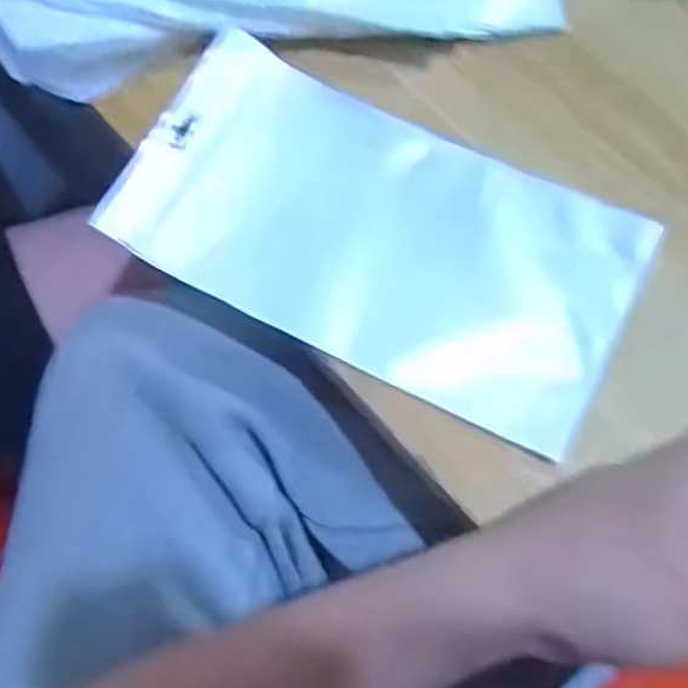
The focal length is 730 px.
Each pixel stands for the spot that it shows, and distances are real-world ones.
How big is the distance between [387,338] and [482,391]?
51 mm

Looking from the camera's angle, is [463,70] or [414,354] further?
[463,70]

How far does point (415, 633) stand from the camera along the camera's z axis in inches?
9.52

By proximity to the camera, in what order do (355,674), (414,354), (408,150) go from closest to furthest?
(355,674) < (414,354) < (408,150)

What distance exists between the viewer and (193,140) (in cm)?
36.0

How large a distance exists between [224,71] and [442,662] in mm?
291

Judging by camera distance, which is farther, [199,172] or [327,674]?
[199,172]

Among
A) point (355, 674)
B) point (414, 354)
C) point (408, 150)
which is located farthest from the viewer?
point (408, 150)

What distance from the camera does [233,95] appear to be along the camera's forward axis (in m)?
0.369

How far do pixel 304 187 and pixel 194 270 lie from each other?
2.85 inches

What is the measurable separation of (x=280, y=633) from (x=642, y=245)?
23.7 cm

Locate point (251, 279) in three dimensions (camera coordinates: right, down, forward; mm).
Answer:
(-44, -31, 348)

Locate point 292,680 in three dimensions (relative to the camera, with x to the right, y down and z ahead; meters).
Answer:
(-0.018, 0.121, 0.260)

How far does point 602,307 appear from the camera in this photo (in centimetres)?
34.0

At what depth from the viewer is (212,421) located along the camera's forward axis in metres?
0.358

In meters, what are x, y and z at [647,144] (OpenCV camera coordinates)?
(0.158, -0.104, 0.381)

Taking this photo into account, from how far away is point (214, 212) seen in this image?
14.04 inches

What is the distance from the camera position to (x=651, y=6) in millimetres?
405

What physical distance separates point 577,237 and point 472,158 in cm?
6.8

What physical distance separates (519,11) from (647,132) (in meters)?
0.098

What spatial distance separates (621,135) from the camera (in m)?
0.385

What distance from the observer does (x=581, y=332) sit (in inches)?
13.35
